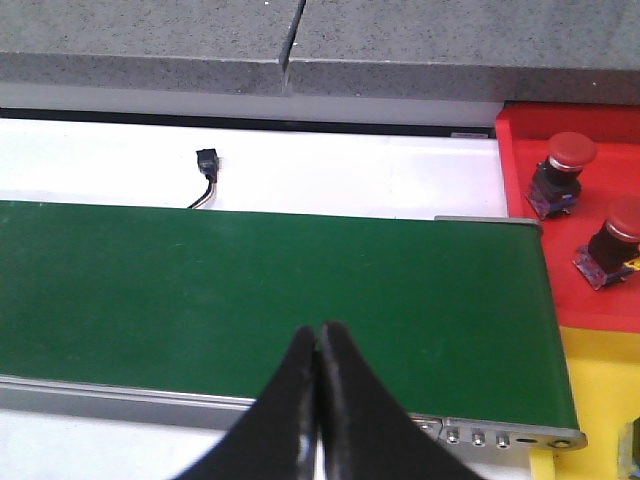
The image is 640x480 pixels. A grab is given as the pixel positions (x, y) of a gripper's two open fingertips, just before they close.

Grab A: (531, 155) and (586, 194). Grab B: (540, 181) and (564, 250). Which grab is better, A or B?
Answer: A

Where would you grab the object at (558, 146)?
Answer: [[527, 160], [598, 183]]

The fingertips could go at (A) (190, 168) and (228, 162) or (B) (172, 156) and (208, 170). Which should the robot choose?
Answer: A

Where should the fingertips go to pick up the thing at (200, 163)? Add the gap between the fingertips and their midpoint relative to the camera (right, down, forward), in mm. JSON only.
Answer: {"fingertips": [[180, 174], [239, 161]], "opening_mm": 63, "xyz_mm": [-114, -64, 524]}

